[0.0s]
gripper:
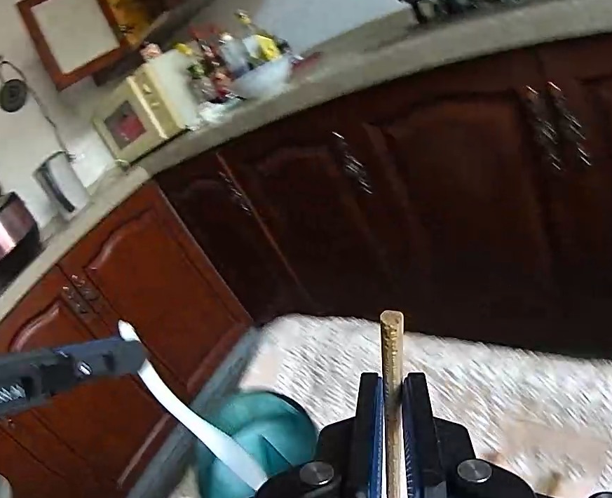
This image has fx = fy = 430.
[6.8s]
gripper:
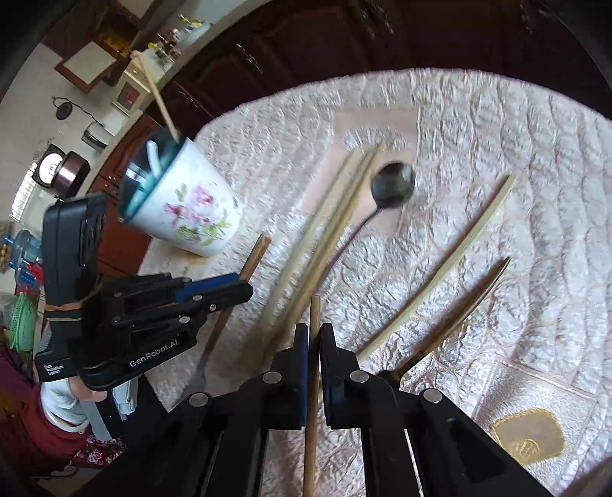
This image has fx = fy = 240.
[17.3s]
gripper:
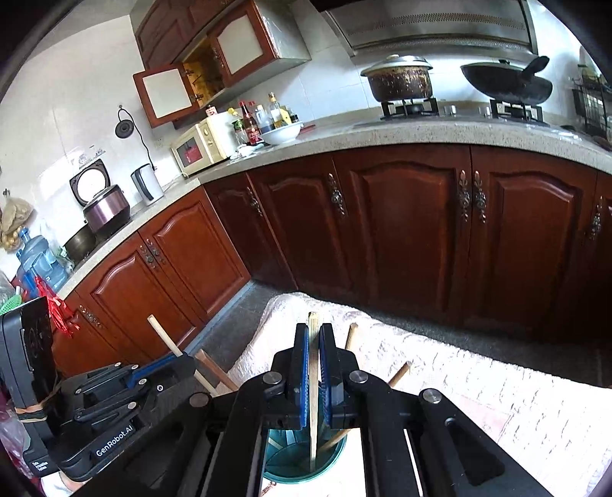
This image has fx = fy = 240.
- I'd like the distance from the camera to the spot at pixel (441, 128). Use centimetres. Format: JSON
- {"value_cm": 40.6}
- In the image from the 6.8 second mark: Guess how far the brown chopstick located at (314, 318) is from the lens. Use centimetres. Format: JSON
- {"value_cm": 12.7}
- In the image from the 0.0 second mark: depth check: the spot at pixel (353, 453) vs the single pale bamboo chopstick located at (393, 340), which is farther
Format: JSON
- {"value": "single pale bamboo chopstick located at (393, 340)"}
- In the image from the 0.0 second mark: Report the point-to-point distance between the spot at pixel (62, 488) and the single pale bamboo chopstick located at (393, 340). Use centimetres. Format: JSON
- {"value_cm": 142.7}
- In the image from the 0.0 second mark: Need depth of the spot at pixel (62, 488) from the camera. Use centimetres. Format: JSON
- {"value_cm": 105.2}
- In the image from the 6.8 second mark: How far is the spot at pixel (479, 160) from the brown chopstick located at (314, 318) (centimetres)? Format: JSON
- {"value_cm": 17.9}
